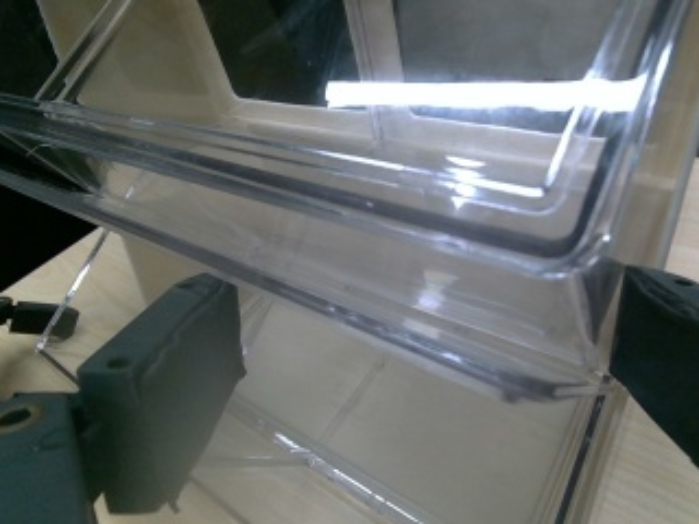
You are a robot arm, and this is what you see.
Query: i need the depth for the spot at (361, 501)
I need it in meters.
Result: 0.237 metres
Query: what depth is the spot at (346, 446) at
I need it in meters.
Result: 0.260 metres
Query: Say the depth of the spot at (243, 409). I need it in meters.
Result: 0.296 metres
